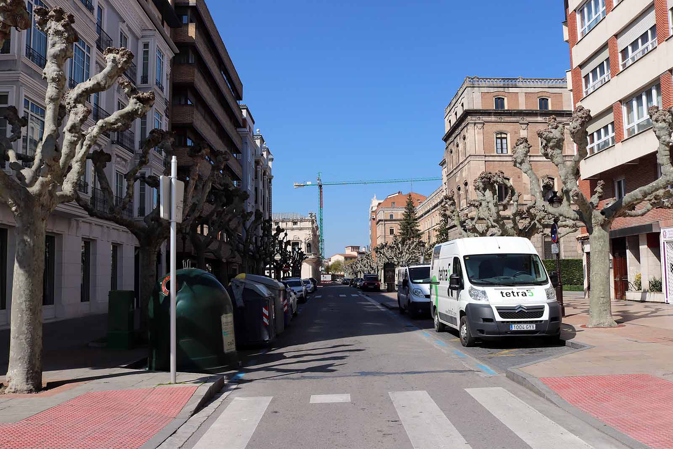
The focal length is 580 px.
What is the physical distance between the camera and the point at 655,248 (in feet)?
89.2

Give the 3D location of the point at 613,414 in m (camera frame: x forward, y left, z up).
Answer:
(6.64, -3.18, -2.18)

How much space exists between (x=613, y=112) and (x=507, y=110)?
3213 centimetres

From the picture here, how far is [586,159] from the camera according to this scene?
31094 millimetres

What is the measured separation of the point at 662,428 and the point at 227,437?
4.54 metres

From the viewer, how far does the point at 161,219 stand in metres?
14.4

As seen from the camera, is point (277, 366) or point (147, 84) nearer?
point (277, 366)

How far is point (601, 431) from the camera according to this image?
6.08m

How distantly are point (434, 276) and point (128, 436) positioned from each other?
470 inches

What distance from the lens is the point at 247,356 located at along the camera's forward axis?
12.7 metres

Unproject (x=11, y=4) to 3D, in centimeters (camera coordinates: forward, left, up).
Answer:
(739, 415, 281)

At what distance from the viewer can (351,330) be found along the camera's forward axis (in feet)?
59.2

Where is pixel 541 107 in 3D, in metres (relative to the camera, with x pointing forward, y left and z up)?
(60.22, -21.33, 12.19)

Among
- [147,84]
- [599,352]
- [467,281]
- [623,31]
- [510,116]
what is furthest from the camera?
[510,116]

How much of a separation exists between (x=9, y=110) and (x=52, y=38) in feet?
19.2

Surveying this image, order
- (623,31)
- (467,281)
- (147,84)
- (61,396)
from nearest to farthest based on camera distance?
(61,396)
(467,281)
(623,31)
(147,84)

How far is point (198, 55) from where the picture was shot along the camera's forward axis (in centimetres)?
4262

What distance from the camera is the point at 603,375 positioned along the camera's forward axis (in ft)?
28.8

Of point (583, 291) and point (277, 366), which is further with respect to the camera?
point (583, 291)

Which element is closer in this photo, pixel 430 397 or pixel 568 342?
pixel 430 397

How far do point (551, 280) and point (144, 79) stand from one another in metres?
26.5

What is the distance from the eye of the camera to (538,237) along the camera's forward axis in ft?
191

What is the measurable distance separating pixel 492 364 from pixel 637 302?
64.3 ft
